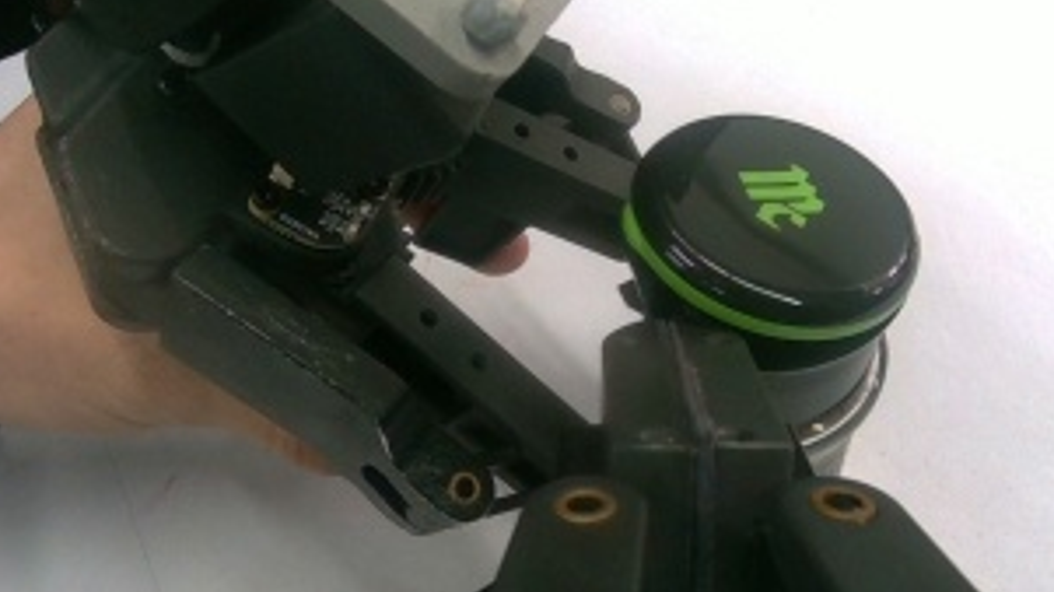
the black lid at (765,215) physical width ... 0.040 m
